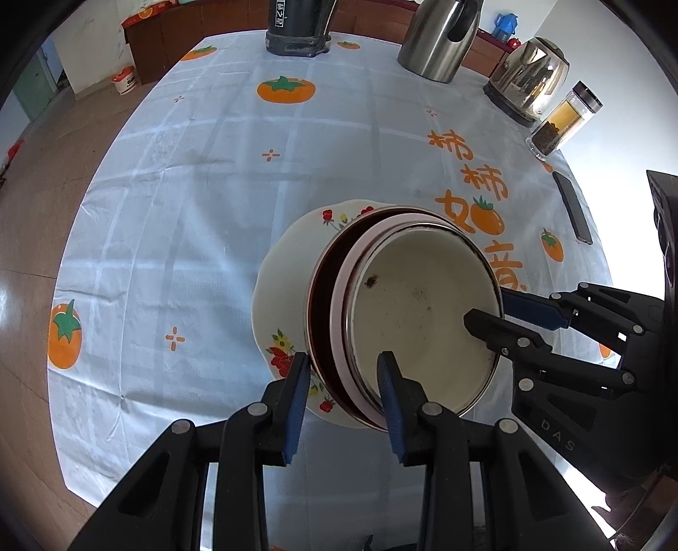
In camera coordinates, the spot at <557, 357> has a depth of 8.6 cm.
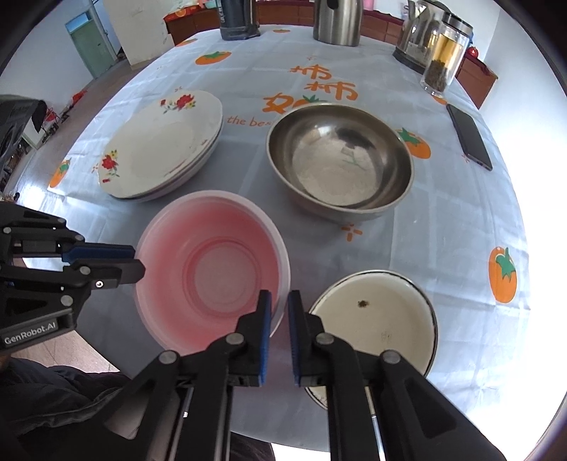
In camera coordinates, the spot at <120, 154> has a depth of 22.0 cm.
